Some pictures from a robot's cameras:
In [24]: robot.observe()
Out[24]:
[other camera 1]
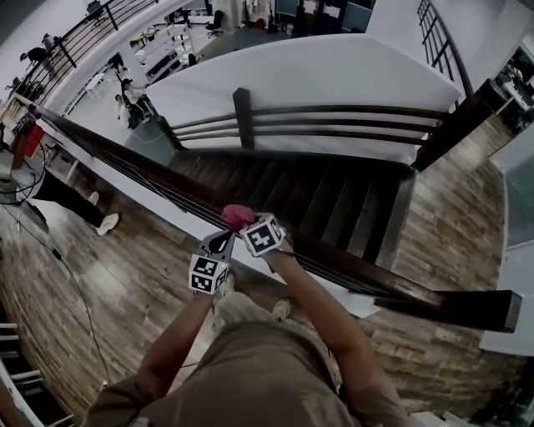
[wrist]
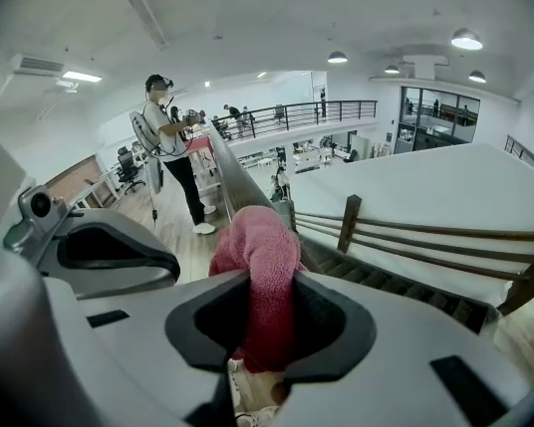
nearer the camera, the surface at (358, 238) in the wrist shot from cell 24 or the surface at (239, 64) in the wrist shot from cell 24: surface at (358, 238) in the wrist shot from cell 24
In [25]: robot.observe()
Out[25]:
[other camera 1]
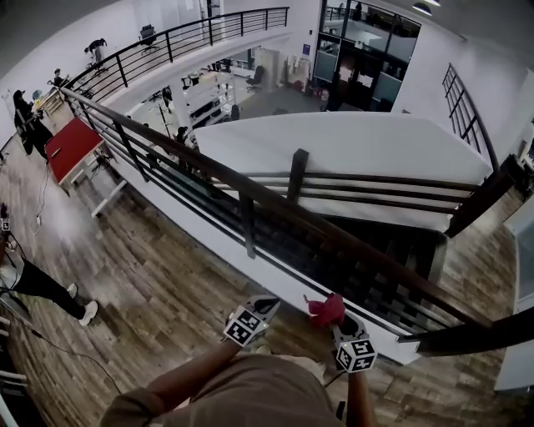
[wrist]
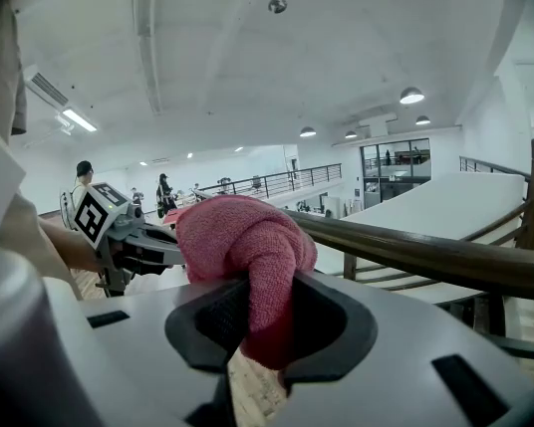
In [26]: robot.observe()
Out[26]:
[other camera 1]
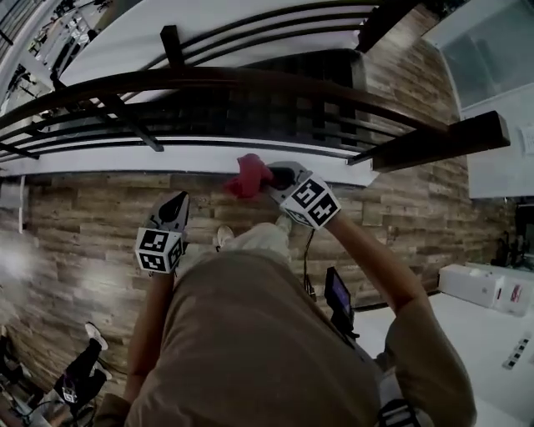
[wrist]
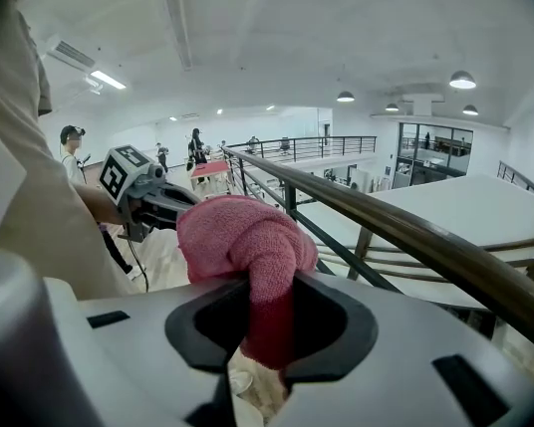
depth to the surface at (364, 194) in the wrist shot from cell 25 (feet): 24.4
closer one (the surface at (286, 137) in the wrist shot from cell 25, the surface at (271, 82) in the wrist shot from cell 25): surface at (271, 82) in the wrist shot from cell 25
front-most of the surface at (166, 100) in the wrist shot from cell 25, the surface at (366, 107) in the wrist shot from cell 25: surface at (166, 100) in the wrist shot from cell 25
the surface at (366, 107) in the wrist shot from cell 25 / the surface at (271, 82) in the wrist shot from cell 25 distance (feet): 14.1
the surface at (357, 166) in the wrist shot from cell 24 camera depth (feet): 5.7
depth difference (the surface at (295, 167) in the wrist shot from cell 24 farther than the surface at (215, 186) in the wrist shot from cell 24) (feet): 10.9
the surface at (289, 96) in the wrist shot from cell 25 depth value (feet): 12.7
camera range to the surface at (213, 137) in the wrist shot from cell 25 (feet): 14.1
